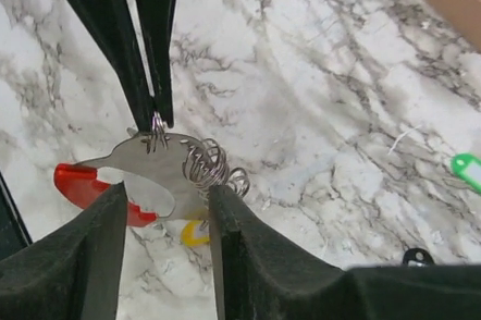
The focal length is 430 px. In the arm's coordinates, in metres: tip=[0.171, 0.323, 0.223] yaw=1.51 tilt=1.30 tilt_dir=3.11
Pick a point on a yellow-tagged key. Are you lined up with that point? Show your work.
Yellow-tagged key: pixel (196, 232)
Where the gripper would land if lowered vertically: (205, 266)
Error right in the image ≈ -0.007 m
Error up in the image ≈ 0.026 m
Image right, in the arm's axes = (cos(yaw), sin(yaw)) = (cos(1.51), sin(1.51)) = (0.061, 0.998)
Image up, in the arm's axes = (-sin(yaw), cos(yaw)) = (-0.998, 0.061)
Move = error right * image right + error up * image up = -0.007 * (0.061, 0.998) + 0.026 * (-0.998, 0.061) = (-0.026, -0.005) m
Goal = tip + move = (0.171, 0.323) + (-0.026, -0.005) = (0.145, 0.318) m
Distance to move = sqrt((-0.026)^2 + (-0.005)^2) = 0.026 m
Lined up (within 0.02 m)? 0.026 >= 0.02, so no
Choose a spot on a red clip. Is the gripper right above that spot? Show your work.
Red clip: pixel (77, 183)
Where the gripper would land if lowered vertically: (205, 266)
Error right in the image ≈ -0.055 m
Error up in the image ≈ 0.024 m
Image right, in the arm's axes = (cos(yaw), sin(yaw)) = (cos(1.51), sin(1.51)) = (0.061, 0.998)
Image up, in the arm's axes = (-sin(yaw), cos(yaw)) = (-0.998, 0.061)
Move = error right * image right + error up * image up = -0.055 * (0.061, 0.998) + 0.024 * (-0.998, 0.061) = (-0.027, -0.053) m
Goal = tip + move = (0.171, 0.323) + (-0.027, -0.053) = (0.144, 0.270) m
Distance to move = sqrt((-0.027)^2 + (-0.053)^2) = 0.059 m
Lined up (within 0.02 m)? 0.059 >= 0.02, so no
